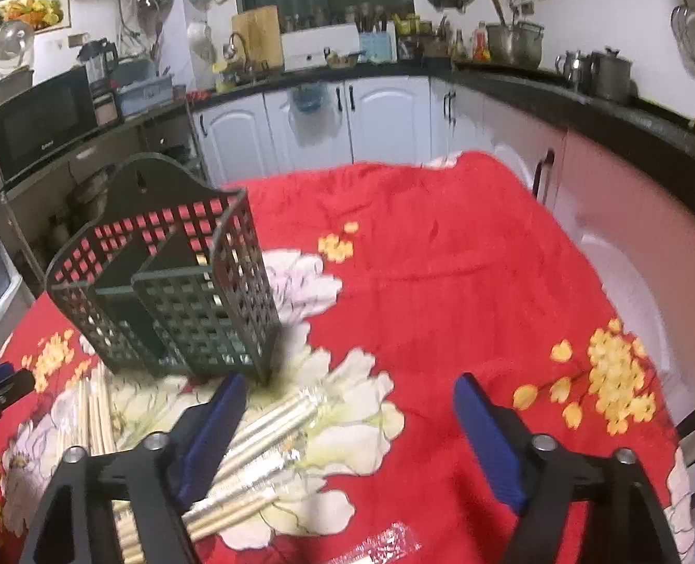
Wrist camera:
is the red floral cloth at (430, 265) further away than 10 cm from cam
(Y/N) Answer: Y.
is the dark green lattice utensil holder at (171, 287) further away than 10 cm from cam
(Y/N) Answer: Y.
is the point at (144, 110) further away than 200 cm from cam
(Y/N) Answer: N.
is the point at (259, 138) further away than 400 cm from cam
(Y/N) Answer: N.
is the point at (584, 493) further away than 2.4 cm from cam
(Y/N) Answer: Y.
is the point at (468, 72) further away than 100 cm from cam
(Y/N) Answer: N.
